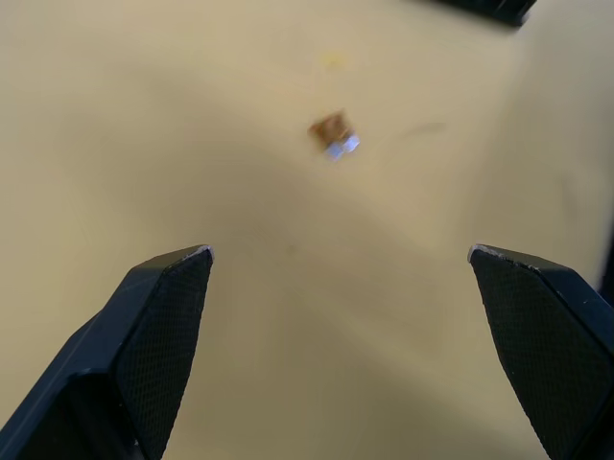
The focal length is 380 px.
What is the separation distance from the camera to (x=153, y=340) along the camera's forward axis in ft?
0.22

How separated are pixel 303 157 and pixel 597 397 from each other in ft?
0.45

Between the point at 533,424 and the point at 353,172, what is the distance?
123 mm

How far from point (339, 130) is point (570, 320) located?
0.14m

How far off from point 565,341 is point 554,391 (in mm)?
11

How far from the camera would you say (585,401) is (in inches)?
2.39

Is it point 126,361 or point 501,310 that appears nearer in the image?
point 126,361

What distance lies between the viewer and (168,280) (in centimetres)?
7.3

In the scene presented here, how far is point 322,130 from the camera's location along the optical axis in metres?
0.18

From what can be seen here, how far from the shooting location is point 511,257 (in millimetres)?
84

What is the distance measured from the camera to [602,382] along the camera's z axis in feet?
0.19

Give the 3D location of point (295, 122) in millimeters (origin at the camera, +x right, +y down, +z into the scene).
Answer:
(-5, -50, 178)

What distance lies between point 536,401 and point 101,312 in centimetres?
8.4

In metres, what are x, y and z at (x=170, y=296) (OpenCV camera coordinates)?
(-0.027, 0.013, 0.073)

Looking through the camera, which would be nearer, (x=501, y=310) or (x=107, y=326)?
(x=107, y=326)

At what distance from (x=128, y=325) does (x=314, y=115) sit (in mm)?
143

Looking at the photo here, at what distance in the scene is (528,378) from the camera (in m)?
0.08

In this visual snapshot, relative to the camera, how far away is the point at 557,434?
0.07m

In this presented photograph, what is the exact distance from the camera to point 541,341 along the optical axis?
72 mm

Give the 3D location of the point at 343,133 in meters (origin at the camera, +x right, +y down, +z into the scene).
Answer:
(0.018, -0.046, 0.182)
